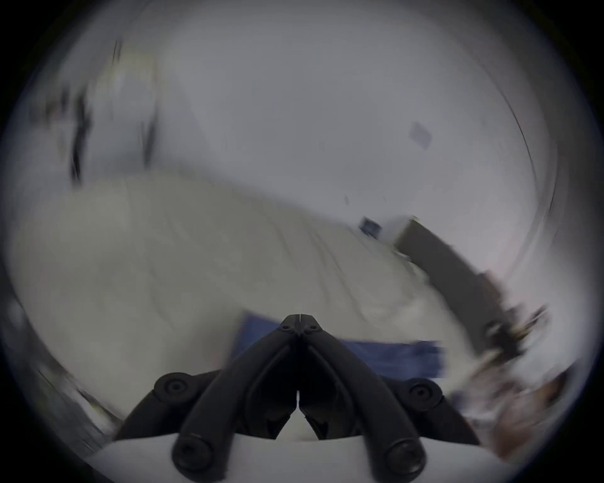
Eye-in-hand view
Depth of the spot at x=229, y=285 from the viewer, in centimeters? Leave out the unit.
37.6
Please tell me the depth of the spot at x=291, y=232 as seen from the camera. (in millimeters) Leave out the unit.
744
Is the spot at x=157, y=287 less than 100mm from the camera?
No
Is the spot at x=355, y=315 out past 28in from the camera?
No
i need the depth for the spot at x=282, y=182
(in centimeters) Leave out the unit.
118.4
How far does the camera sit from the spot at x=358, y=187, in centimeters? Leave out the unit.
123.6
